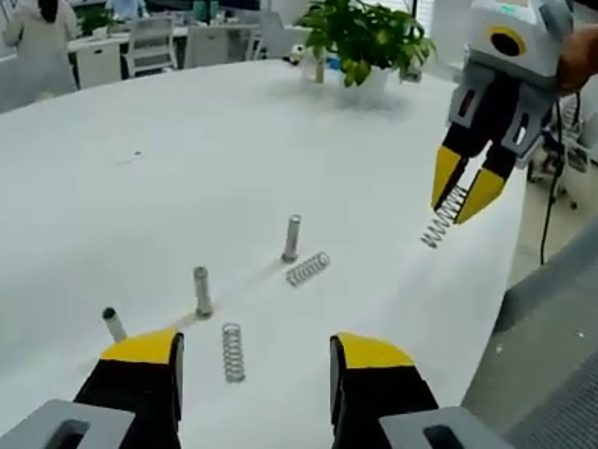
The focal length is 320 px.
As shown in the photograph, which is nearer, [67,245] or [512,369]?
[512,369]

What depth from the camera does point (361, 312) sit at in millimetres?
310

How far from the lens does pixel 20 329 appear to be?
212 mm

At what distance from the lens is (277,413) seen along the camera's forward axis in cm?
21.9

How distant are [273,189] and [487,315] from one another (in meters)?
0.339

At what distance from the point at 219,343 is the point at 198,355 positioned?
22mm

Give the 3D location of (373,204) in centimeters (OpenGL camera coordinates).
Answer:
(11.1, 2.8, -46.8)

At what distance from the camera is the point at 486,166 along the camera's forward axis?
20.9 centimetres

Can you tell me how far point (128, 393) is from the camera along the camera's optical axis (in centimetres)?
6.6

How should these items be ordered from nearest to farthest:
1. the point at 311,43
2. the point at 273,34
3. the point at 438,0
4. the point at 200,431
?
the point at 200,431
the point at 311,43
the point at 273,34
the point at 438,0

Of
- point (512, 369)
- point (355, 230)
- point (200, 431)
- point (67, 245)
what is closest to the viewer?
point (200, 431)

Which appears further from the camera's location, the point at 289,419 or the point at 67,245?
the point at 67,245

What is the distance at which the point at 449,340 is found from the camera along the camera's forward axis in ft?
0.946

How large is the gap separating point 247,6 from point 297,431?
22.782 feet

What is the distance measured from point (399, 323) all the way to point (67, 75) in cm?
139.1

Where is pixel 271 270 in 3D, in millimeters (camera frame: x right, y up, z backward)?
(-29, -49, -342)

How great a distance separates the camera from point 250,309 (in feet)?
0.975

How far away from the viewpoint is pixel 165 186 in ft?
1.440

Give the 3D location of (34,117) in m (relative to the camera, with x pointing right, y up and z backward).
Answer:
(-0.709, 0.271, -0.613)

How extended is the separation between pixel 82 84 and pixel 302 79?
2285 mm

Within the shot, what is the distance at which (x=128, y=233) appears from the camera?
1.146ft

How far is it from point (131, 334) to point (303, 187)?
32.0cm

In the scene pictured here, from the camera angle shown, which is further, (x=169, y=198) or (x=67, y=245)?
(x=169, y=198)
